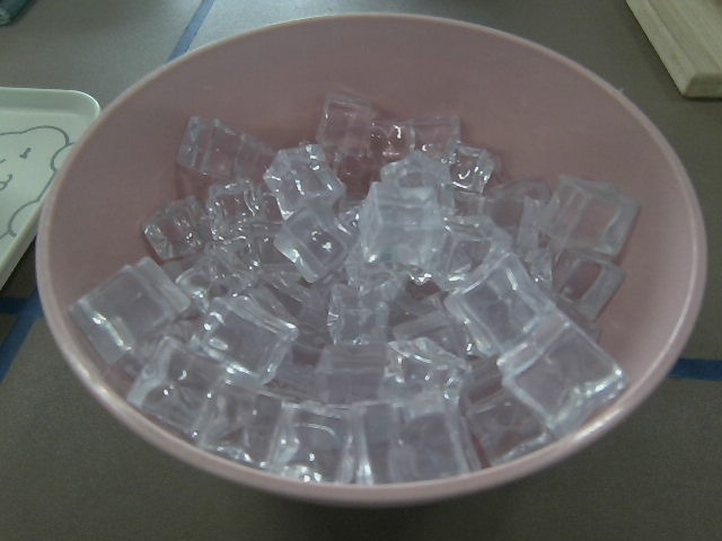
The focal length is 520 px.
- depth reading for the pink bowl at (677,225): 160 millimetres.
- closer one (the point at (575,38), the point at (589,76)): The point at (589,76).
- depth of the point at (437,232): 188 millimetres.
- depth of the point at (711,493): 198 millimetres.
- lens-to-point at (220,352) distance: 161 millimetres.
- line length the pink bowl at (677,225) to the point at (575,38): 294 millimetres.
- closer to viewer the point at (25,234) vs the point at (42,30): The point at (25,234).
- measured distance the point at (220,352) to the point at (437,232): 85 millimetres.
